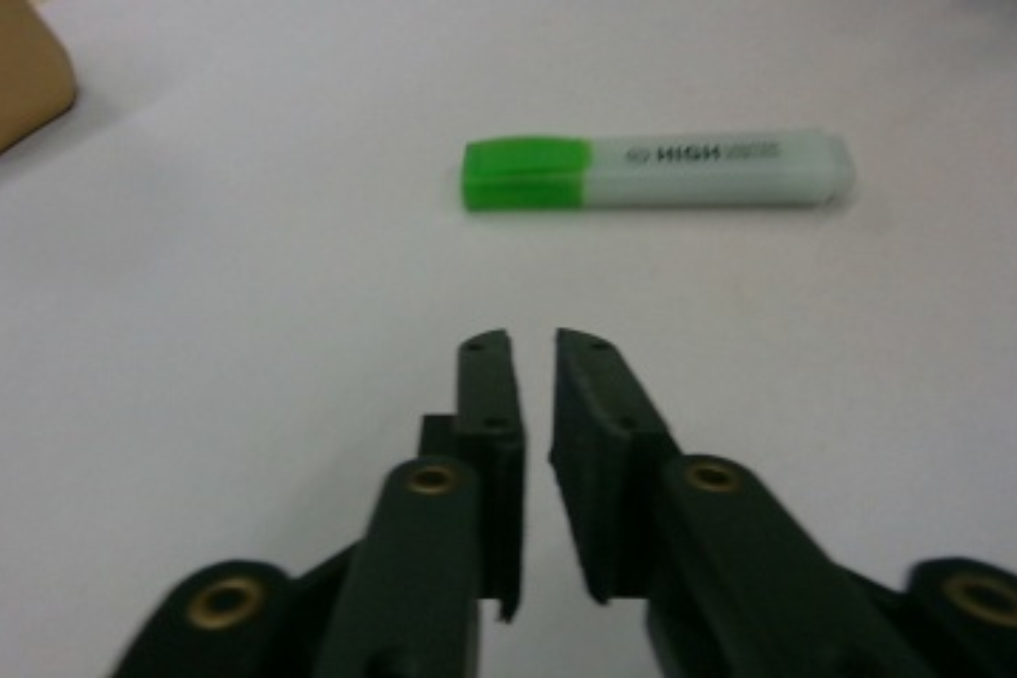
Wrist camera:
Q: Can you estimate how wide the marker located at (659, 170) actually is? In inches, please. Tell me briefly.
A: A grasp on the marker located at (659, 170) requires a jaw opening of about 0.9 inches.
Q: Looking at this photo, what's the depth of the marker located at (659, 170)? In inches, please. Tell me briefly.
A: The camera is separated from the marker located at (659, 170) by 7.8 inches.
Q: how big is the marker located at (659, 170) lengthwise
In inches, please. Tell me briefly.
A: Measured along its longest side, the marker located at (659, 170) is about 4.9 inches.
